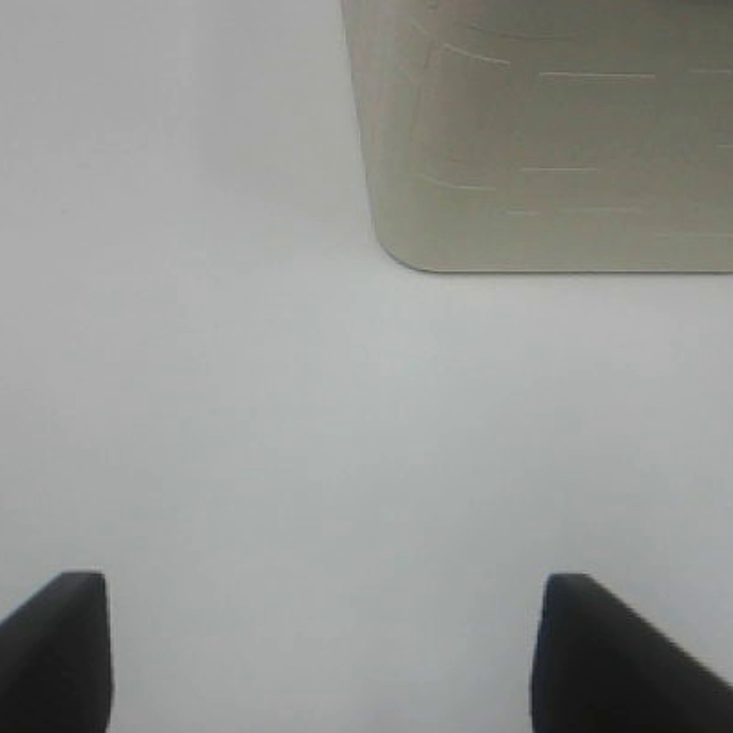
The lateral shift required before the jaws line up with the beige basket at [594, 143] is 10.1cm to the right.
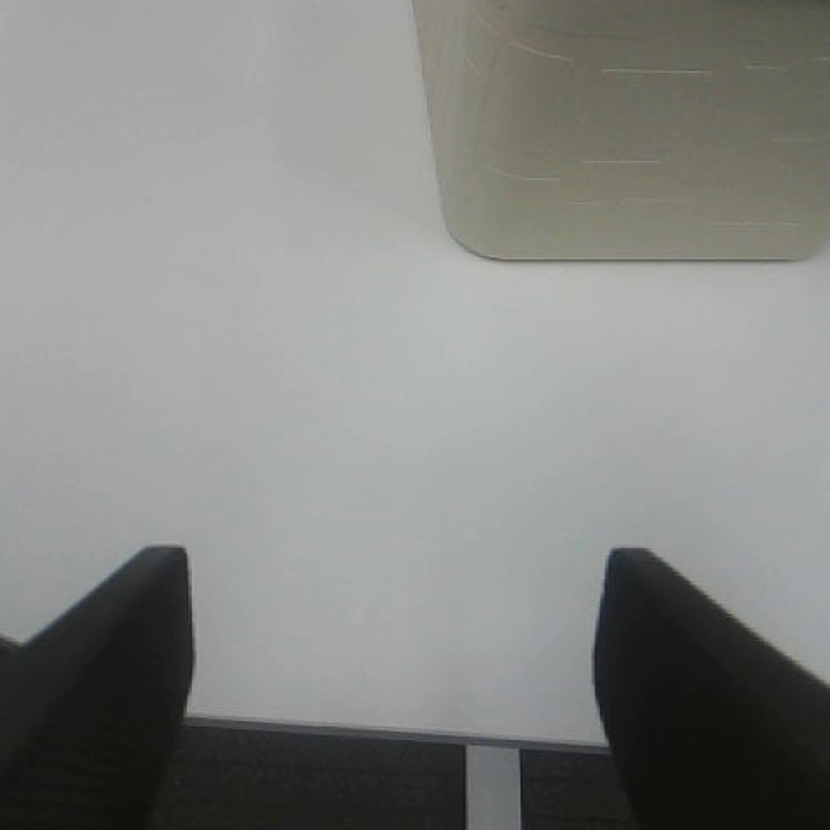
The lateral shift required before the jaws line up with the beige basket at [654, 139] is 10.1cm to the right.
